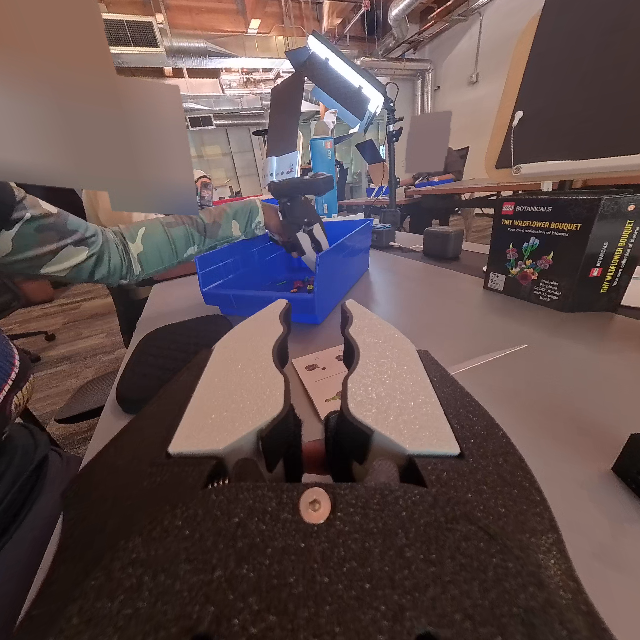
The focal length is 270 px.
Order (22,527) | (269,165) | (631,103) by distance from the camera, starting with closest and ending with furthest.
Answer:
1. (22,527)
2. (631,103)
3. (269,165)

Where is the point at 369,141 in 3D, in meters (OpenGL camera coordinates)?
(0.464, 1.688, -2.534)

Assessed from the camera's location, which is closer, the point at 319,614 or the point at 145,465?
the point at 319,614

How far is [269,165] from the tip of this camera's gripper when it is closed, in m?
1.46

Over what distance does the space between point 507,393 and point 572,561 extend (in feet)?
0.39

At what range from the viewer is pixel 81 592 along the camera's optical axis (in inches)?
1.57

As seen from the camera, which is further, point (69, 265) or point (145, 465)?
point (69, 265)

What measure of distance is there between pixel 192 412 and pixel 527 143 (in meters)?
0.57

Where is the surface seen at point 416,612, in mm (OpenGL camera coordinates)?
(14, -42, -39)

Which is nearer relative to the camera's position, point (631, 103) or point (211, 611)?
point (211, 611)

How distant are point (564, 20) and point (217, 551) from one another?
25.74 inches

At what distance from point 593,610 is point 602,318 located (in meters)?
0.40

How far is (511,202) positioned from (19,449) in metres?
0.59

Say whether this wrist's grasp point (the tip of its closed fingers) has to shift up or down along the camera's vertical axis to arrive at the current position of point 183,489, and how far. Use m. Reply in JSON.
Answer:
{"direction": "down", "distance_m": 0.043}

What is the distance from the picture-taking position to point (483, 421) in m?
0.07

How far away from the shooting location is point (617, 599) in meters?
0.12

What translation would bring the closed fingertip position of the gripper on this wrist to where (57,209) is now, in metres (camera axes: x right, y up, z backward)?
(-0.356, 0.143, -0.222)

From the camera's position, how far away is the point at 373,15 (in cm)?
427.6

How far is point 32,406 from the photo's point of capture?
59.68 inches

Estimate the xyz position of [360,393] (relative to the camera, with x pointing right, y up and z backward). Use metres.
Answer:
(0.012, -0.021, -0.078)

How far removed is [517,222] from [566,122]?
16.2 centimetres

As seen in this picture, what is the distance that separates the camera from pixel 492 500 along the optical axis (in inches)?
2.15

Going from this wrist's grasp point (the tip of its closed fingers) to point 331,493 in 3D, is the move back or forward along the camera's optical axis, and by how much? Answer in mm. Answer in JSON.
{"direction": "back", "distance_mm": 93}

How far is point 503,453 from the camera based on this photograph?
63 mm

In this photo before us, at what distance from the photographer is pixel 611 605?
0.390ft

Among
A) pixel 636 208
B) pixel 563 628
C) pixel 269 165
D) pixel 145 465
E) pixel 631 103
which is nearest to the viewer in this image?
pixel 563 628

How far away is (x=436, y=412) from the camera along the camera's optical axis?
2.87 inches
